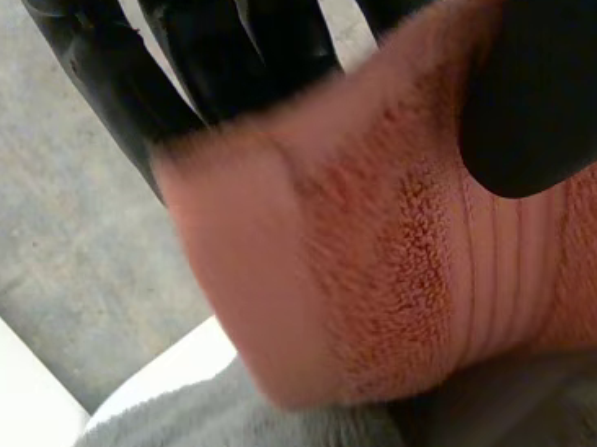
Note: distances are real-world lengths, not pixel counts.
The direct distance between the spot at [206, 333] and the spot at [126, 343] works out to 0.088 metres.
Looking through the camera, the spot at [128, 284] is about 0.614 metres away.
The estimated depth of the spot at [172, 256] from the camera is 0.613 metres.
